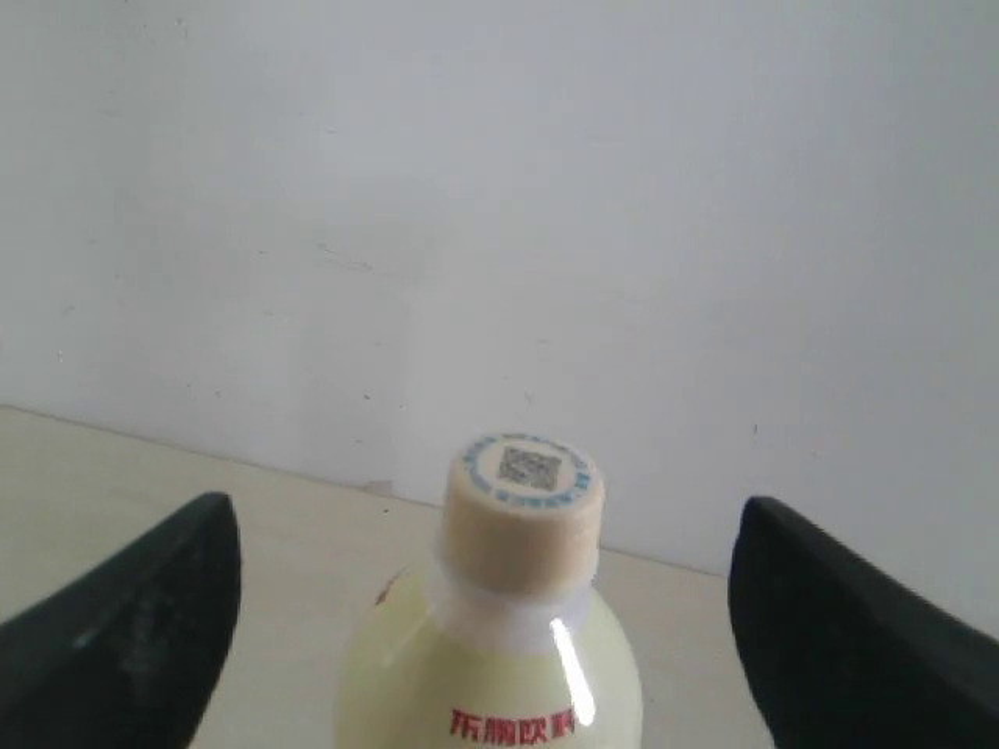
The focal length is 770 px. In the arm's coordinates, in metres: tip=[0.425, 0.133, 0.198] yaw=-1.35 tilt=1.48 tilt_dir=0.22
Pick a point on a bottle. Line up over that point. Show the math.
Bottle: pixel (500, 673)
Where the gripper would land: (472, 704)
Offset right in the image ~ 0.005 m
Offset up in the image ~ 0.004 m
Image right, in the arm's axes = (cos(yaw), sin(yaw)) = (cos(-1.35), sin(-1.35)) = (0.219, -0.976)
Image up, in the arm's axes = (-sin(yaw), cos(yaw)) = (0.976, 0.219)
Move = offset right * image right + offset up * image up = 0.005 * (0.219, -0.976) + 0.004 * (0.976, 0.219) = (0.005, -0.004) m
Target = tip + move = (0.425, 0.133) + (0.005, -0.004) = (0.430, 0.129) m
Distance to move = sqrt(0.005**2 + (-0.004)**2) = 0.006 m
Lined up already (within 0.02 m)? 0.006 < 0.02, so yes
